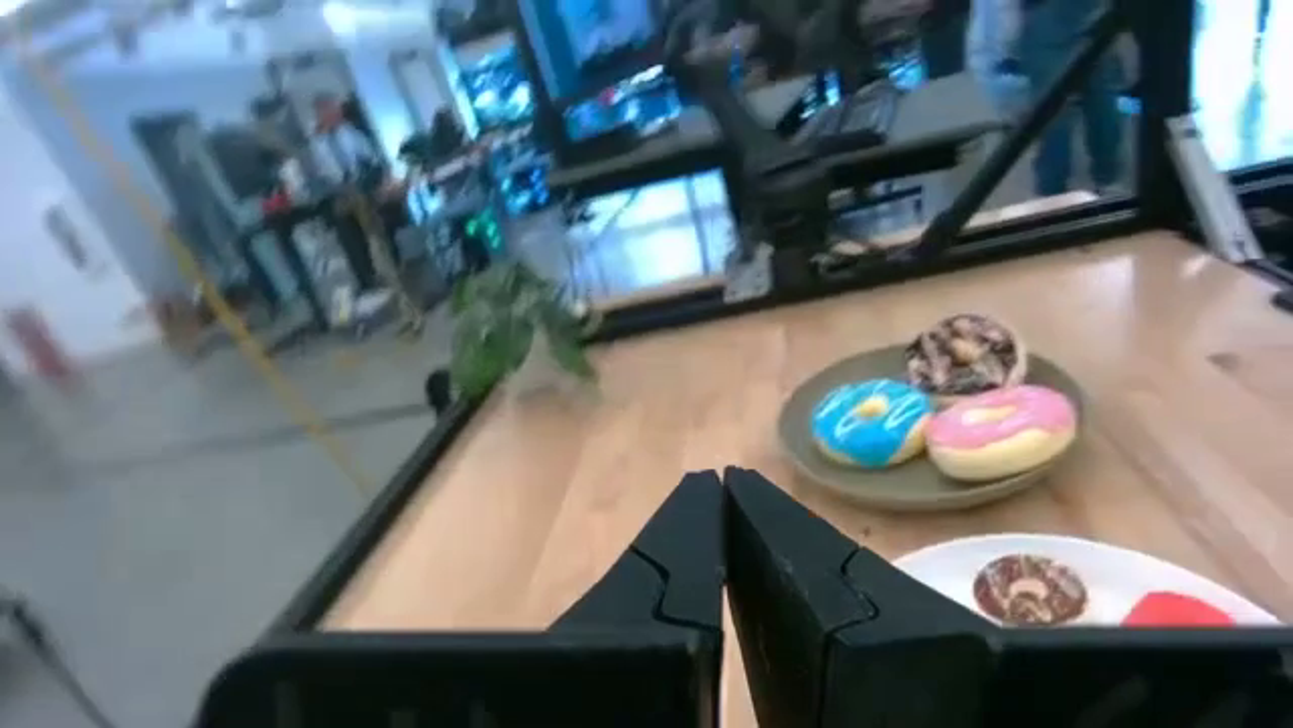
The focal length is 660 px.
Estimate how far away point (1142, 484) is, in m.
0.371
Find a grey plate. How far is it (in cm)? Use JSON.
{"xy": [910, 486], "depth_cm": 41.3}
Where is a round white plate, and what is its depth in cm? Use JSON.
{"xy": [1120, 573], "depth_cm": 30.4}
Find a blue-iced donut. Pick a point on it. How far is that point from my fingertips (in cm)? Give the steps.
Where the fingertips would meet: at (712, 484), depth ≈ 11.0 cm
Blue-iced donut: at (873, 415), depth ≈ 44.0 cm
Ahead = object depth − fingertip depth = 44.0 − 11.0 = 33.0 cm
Right of the fingertips ≈ 13.9 cm
Down from the fingertips ≈ 1.2 cm
Total distance = √(ahead² + right² + down²) = √(33.0² + 13.9² + 1.2²) = 35.8 cm
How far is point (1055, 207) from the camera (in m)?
0.773
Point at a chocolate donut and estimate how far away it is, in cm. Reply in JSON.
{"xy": [1031, 593], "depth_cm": 30.9}
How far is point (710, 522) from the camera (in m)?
0.083
